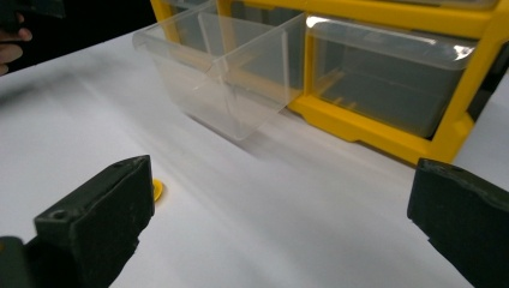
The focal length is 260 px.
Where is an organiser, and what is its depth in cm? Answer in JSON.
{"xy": [243, 83], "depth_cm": 19.9}
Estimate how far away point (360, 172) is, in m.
0.218
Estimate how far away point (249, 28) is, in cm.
23.5
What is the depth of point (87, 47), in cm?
55.9
